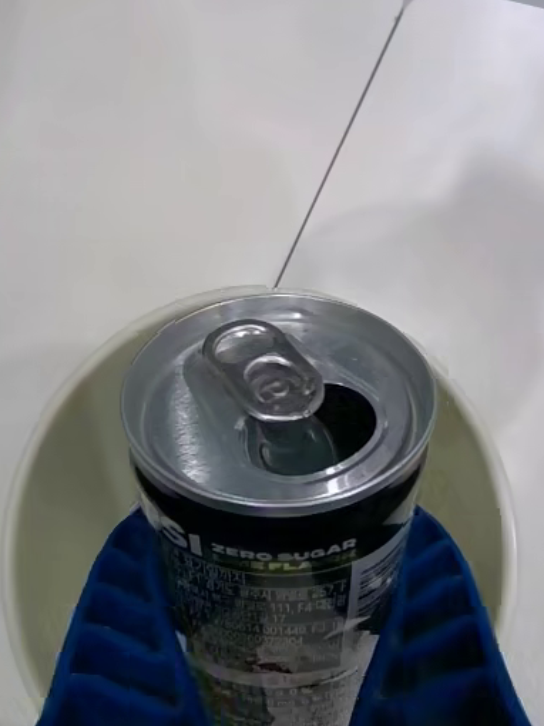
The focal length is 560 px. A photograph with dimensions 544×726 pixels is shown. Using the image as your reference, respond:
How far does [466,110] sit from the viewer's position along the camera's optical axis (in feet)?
1.650

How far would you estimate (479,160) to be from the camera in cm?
48.9

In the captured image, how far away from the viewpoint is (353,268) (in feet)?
1.599

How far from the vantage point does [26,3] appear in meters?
0.628

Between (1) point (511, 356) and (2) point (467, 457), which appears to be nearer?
(2) point (467, 457)

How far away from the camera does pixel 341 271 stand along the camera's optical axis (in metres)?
0.489

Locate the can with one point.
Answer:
[282, 446]

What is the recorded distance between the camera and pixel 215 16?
0.578 m

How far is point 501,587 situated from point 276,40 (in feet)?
1.796

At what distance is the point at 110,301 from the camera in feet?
1.700

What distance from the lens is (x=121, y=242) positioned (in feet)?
1.743

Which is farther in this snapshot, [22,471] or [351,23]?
[351,23]

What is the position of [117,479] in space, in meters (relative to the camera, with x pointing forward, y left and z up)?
(0.319, 0.086, -0.065)

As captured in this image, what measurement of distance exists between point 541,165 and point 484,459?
1.205 ft

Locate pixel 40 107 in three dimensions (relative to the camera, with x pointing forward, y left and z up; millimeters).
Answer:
(588, 247, 273)

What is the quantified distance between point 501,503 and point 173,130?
48.3cm

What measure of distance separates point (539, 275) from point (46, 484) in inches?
15.83

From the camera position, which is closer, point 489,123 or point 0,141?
point 489,123
